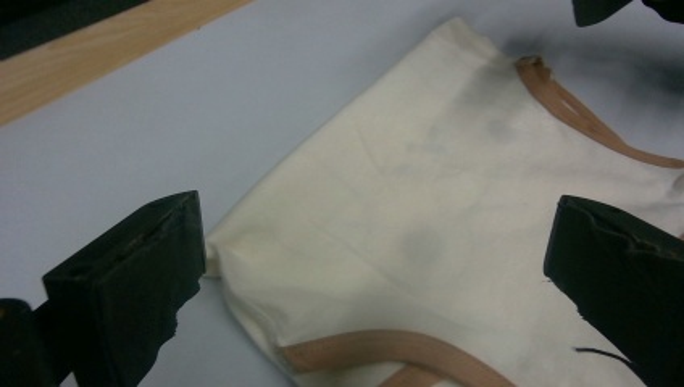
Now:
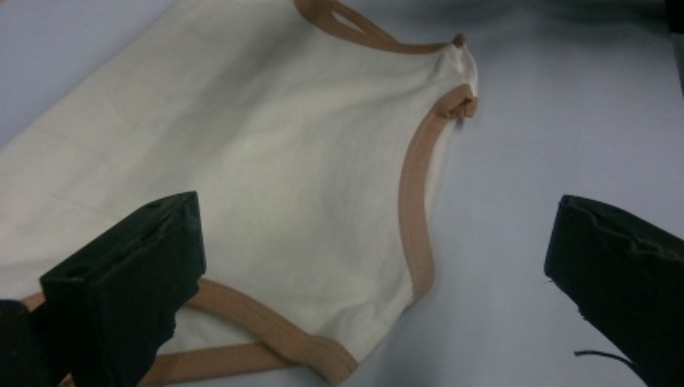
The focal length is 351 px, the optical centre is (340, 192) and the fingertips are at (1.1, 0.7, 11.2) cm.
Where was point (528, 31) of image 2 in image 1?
out of view
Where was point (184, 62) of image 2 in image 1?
[421, 112]
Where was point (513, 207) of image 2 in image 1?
out of view
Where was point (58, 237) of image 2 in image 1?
[323, 270]
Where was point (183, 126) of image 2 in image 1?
[427, 182]
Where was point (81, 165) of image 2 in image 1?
[337, 198]
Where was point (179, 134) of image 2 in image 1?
[426, 190]
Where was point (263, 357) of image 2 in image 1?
out of view
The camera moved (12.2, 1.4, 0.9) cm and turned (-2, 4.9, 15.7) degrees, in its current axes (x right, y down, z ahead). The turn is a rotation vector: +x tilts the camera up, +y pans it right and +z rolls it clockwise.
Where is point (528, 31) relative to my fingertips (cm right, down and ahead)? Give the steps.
In image 1: out of view, so can't triangulate
Depth by eye ≈ 25.9 cm
Right of the camera ≈ 14.1 cm
Down from the camera ≈ -12.1 cm
From the fingertips = (right, down, depth) − fingertips = (14.1, -12.1, 25.9) − (1.1, 0.7, 11.2) = (13.0, -12.8, 14.7) cm
Would closing now pinch that exact spot? no
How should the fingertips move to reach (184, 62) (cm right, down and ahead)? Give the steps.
In image 1: (421, 112)
Lens distortion: small
Corrected for the turn = (421, 112) rotated by (2, -4.9, -15.7) degrees = (365, 85)
Disparity in x = 365 − 184 = 181 px
Pixels from centre = 365 − 340 = 25 px
Depth = (focal length × move right − pixels from centre × move ahead) ÷ disparity = (351 × 12.2 − 25 × 0.9) ÷ 181 = (4282.2 − 22.5) ÷ 181 = 4259.7 ÷ 181 = 23.5 cm
Right of the camera ≈ -10.5 cm
Down from the camera ≈ -8.9 cm
From the fingertips = (right, down, depth) − fingertips = (-10.5, -8.9, 23.5) − (1.1, 0.7, 11.2) = (-11.6, -9.6, 12.3) cm
Would closing now pinch that exact spot? no
